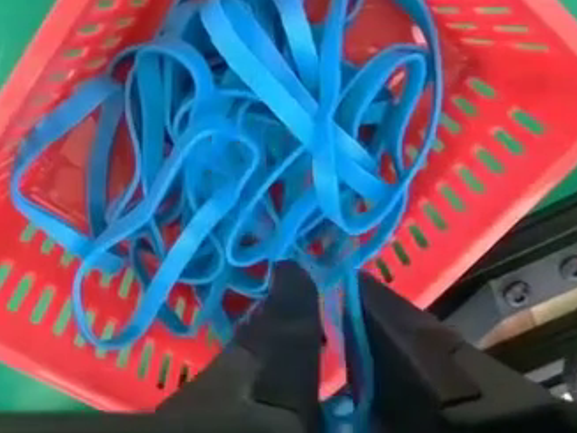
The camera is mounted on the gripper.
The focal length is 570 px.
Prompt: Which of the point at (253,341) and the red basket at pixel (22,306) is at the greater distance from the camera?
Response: The red basket at pixel (22,306) is the more distant one.

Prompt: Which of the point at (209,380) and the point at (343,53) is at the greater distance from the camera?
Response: The point at (343,53) is the more distant one.

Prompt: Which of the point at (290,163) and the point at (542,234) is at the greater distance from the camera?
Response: The point at (542,234) is the more distant one.

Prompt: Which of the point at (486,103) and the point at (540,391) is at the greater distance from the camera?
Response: The point at (486,103) is the more distant one.

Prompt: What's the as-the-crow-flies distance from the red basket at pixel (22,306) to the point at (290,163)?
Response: Estimated: 8.6 centimeters.

